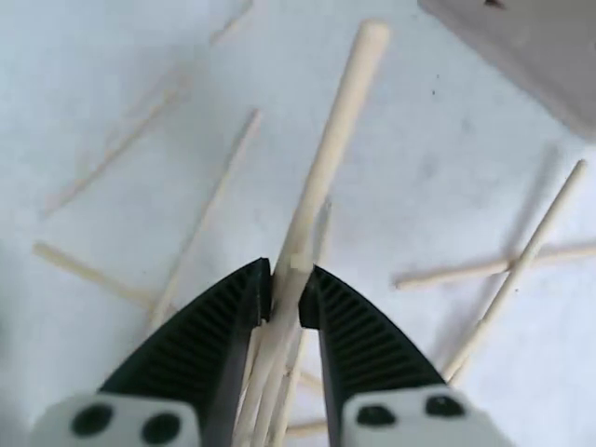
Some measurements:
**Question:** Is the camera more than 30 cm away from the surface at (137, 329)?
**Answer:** No

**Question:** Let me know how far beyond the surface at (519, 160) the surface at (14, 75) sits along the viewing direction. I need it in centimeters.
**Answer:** Around 4 cm deeper.

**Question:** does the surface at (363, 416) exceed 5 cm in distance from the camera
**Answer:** Yes

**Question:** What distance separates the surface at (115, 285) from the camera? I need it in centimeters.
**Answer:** I'd say 24 cm.

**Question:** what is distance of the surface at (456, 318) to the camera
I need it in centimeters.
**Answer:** It's about 21 cm away.

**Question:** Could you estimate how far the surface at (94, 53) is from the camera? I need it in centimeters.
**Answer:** Roughly 23 cm.

